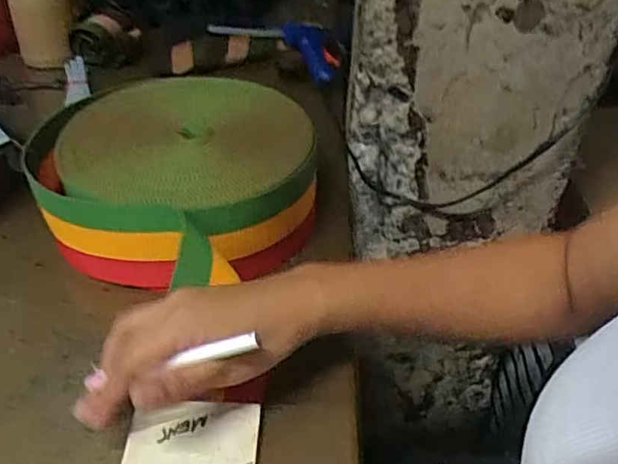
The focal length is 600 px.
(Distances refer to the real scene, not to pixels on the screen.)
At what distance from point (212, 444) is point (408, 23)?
0.338 m

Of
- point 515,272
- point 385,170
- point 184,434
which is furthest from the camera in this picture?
point 385,170

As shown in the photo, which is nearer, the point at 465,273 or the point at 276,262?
the point at 465,273

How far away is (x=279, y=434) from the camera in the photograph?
0.369 m

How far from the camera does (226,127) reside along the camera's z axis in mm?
521

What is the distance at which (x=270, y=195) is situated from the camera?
439 mm

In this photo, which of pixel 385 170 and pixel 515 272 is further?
pixel 385 170

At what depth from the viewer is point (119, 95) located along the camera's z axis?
0.551m

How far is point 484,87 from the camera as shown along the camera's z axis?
497 mm

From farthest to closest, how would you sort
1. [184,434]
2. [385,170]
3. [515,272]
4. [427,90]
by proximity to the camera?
[385,170] > [427,90] > [515,272] > [184,434]

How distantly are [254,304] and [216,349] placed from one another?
3.7 centimetres

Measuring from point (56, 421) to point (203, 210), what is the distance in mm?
165

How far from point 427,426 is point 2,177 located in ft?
1.971

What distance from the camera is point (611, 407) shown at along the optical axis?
0.730 feet

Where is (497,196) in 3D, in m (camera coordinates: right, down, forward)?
(0.181, -0.034, 0.568)

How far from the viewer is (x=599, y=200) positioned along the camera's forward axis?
1.000 m

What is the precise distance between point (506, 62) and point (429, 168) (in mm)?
116

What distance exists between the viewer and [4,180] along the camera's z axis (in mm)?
591

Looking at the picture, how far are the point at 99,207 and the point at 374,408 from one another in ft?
1.669

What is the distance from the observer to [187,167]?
45.9 centimetres

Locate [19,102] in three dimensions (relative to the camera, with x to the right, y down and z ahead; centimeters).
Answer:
(-34.4, -15.4, 72.1)

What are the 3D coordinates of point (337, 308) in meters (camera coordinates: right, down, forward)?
(0.017, 0.047, 0.364)
